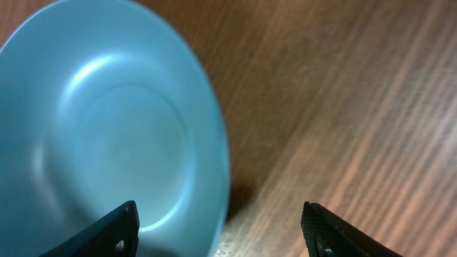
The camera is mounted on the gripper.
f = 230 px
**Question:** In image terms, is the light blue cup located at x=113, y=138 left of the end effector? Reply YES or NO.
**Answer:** YES

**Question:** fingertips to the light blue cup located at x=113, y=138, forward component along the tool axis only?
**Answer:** 9.3cm

